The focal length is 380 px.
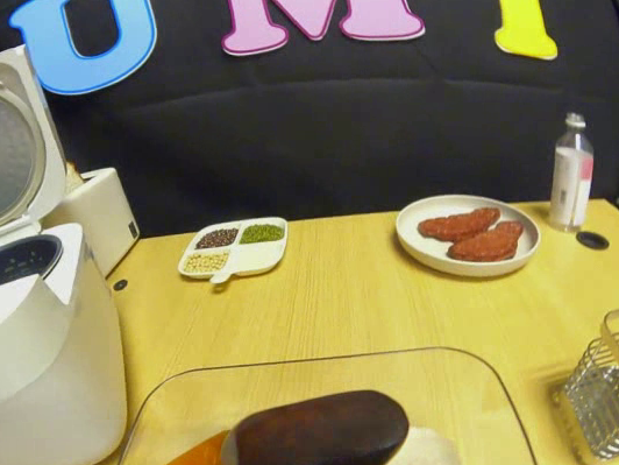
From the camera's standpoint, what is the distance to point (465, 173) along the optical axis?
26.81 inches

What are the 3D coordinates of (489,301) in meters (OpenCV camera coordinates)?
(0.202, 0.080, 0.373)

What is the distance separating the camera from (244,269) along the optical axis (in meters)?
0.475

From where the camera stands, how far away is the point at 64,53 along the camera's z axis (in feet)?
1.656

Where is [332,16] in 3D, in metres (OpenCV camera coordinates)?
(0.053, -0.423, 0.542)

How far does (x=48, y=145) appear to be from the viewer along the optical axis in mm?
303

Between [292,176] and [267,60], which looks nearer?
[267,60]

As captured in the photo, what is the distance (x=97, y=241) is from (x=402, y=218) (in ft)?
1.496

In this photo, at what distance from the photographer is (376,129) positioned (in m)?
0.640

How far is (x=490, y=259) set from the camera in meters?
0.424

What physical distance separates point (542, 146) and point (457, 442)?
692 millimetres

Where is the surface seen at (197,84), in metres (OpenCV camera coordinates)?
(-0.186, -0.299, 0.585)

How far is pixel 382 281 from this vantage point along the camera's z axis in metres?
0.435

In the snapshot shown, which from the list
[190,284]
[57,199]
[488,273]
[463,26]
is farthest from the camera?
[463,26]

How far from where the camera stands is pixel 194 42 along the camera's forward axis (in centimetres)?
54.7

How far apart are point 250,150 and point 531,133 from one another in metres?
0.566

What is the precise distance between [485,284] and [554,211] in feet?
0.705

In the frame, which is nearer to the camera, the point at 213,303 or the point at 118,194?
the point at 213,303

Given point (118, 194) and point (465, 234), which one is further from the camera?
point (118, 194)

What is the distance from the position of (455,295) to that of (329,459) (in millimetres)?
372

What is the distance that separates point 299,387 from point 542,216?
0.499m

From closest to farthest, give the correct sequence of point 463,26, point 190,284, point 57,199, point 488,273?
point 57,199 → point 488,273 → point 190,284 → point 463,26

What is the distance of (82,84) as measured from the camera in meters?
0.545
